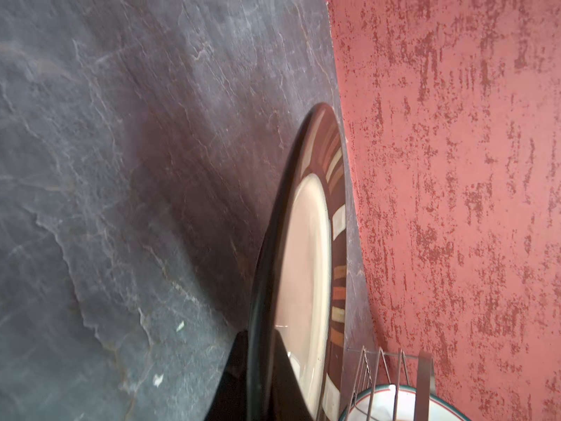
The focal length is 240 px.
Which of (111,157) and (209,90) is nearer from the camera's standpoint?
(111,157)

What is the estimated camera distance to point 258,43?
222 mm

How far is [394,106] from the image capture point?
391mm

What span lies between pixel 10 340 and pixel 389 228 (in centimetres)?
49.3

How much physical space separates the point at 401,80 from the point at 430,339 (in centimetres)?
46.1

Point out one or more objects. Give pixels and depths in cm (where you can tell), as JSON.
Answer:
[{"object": "striped plate", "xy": [302, 273]}, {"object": "teal-rimmed plate", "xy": [389, 399], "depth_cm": 34.1}]

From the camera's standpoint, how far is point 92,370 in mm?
108

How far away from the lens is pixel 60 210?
9.9 centimetres

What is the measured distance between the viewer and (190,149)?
0.512 ft

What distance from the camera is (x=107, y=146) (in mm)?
115

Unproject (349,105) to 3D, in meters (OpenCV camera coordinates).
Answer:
(0.117, -0.171, 0.424)

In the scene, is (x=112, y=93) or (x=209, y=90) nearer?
(x=112, y=93)

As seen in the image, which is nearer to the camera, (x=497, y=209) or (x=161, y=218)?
(x=161, y=218)

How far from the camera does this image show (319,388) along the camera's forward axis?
7.44 inches

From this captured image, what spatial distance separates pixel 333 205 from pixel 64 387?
0.666ft

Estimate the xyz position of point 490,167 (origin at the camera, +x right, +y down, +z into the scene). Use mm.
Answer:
(291, -56, 362)

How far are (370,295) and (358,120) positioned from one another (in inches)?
13.71

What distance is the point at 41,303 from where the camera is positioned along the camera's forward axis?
93 millimetres
